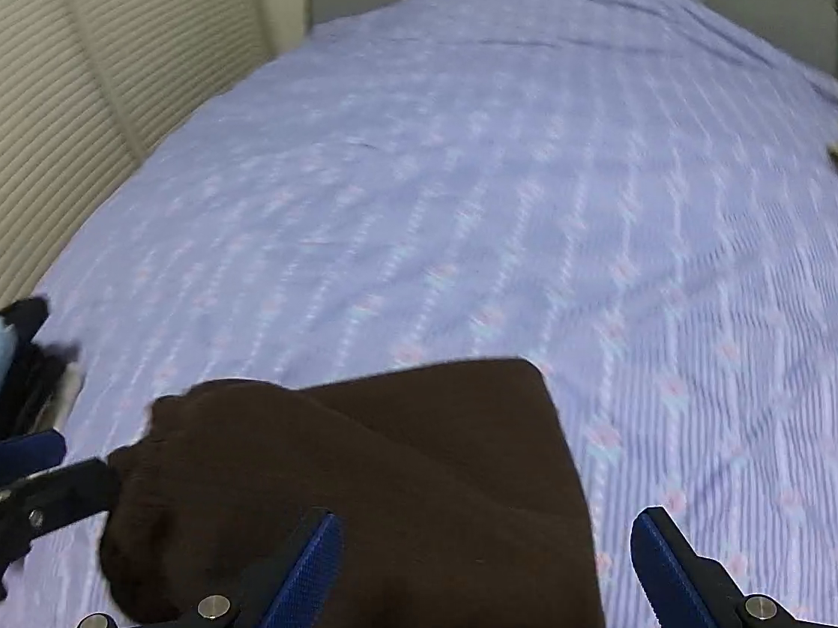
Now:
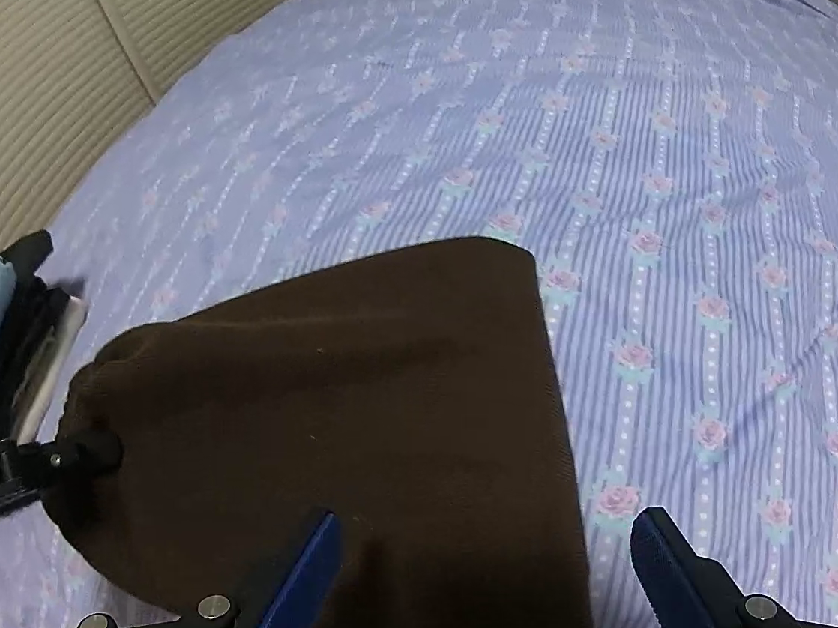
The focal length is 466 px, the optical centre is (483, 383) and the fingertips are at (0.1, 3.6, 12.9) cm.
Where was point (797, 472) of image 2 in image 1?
[753, 528]
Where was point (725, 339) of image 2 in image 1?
[685, 416]
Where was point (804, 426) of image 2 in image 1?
[758, 487]
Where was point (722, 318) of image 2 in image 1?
[682, 397]
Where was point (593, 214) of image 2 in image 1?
[566, 306]
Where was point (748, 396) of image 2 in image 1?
[706, 465]
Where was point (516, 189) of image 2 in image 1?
[496, 283]
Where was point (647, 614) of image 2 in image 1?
out of view
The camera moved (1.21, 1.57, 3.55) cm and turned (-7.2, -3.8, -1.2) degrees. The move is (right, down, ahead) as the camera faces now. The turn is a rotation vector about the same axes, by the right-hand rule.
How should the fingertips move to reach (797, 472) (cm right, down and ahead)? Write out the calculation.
Match in image 1: (753, 528)
Lens distortion: too large to triangulate
Depth by eye: about 20.7 cm
Right of the camera: about 17.1 cm
Down from the camera: about 4.8 cm
From the fingertips = (right, down, depth) - fingertips = (17.1, 4.8, 20.7) - (0.1, 3.6, 12.9) = (17.0, 1.2, 7.8) cm
Would closing now pinch that exact spot? no
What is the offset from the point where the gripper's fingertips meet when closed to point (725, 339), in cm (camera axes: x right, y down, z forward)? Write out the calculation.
Match in image 1: (685, 416)
Lens distortion: too large to triangulate
Depth by eye: about 24.8 cm
Right of the camera: about 14.3 cm
Down from the camera: about -2.7 cm
From the fingertips = (right, down, depth) - fingertips = (14.3, -2.7, 24.8) - (0.1, 3.6, 12.9) = (14.2, -6.3, 11.9) cm
Would closing now pinch that exact spot? no
